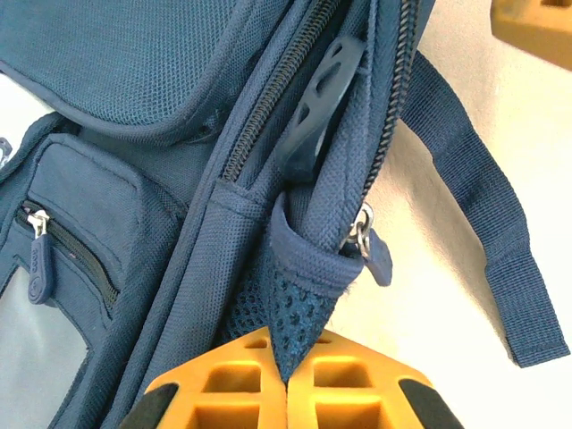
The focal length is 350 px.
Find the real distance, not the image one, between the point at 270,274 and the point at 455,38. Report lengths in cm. 21.4 centimetres
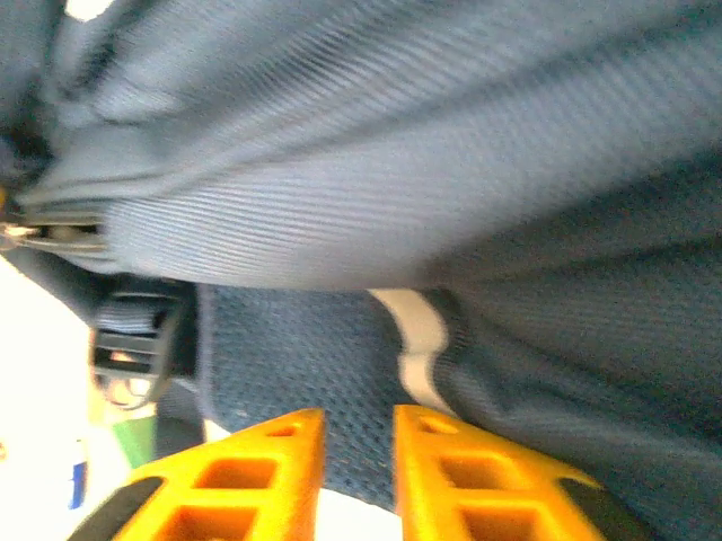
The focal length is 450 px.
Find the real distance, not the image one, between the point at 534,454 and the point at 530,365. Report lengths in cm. 1.4 centimetres
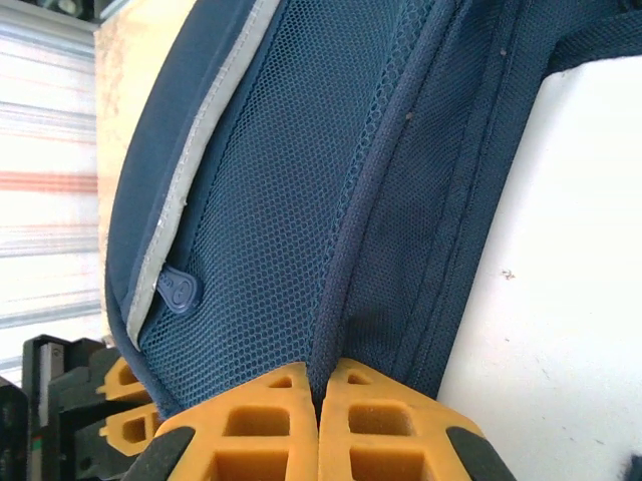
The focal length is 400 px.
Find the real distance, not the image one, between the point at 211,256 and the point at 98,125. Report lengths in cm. 64.3 centimetres
